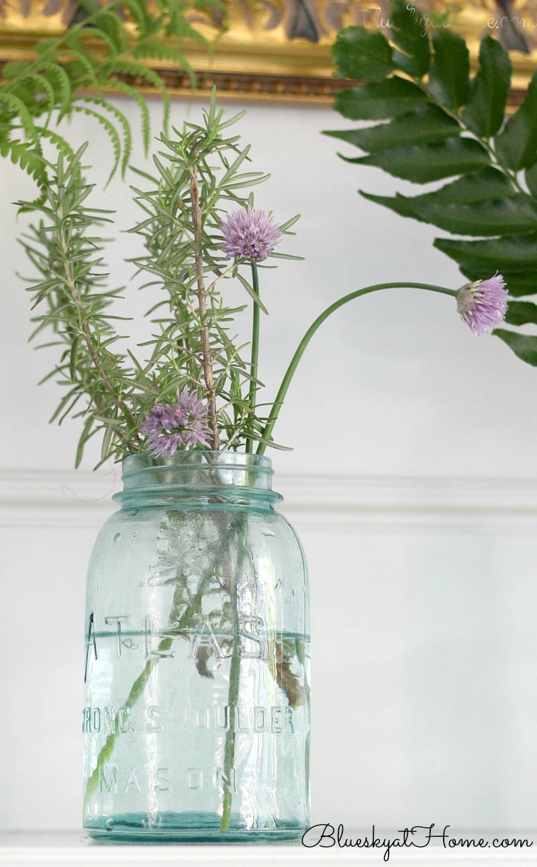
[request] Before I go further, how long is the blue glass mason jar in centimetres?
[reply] 17.3 cm
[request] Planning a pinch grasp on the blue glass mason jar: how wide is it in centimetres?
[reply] 9.9 cm
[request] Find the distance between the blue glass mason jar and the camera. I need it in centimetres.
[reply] 61.9 cm
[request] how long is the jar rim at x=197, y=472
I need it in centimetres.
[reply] 6.7 cm
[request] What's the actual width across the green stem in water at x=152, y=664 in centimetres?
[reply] 0.4 cm
